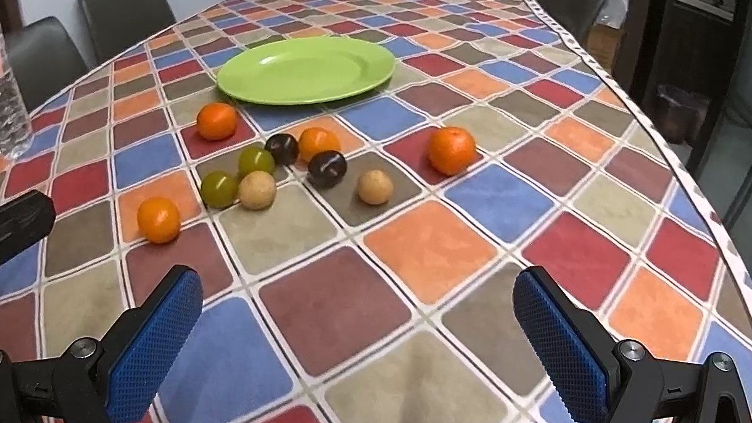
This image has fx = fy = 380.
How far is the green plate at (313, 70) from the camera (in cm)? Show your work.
Actual size ≈ 21.9 cm
Edge pixels: (217, 80), (395, 62)
Size in the image = sqrt((395 - 217)^2 + (80 - 62)^2) = 179 px
Depth = focal length * actual size / size in the image = 380 * 21.9 / 179 = 46.5 cm
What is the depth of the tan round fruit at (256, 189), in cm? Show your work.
Actual size ≈ 2.8 cm
Edge pixels: (256, 170), (256, 209)
Size in the image = 209 - 170 = 39 px
Depth = focal length * actual size / size in the image = 380 * 2.8 / 39 = 27.3 cm
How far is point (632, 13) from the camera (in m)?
1.516
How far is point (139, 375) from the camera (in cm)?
6.4
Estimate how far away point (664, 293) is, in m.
0.186
